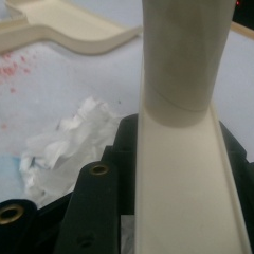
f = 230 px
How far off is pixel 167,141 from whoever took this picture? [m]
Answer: about 0.083 m
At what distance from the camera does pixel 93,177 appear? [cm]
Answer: about 7.1 cm
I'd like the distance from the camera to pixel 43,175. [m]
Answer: about 0.149 m
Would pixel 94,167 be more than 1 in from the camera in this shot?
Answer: yes
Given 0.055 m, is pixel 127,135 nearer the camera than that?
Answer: no
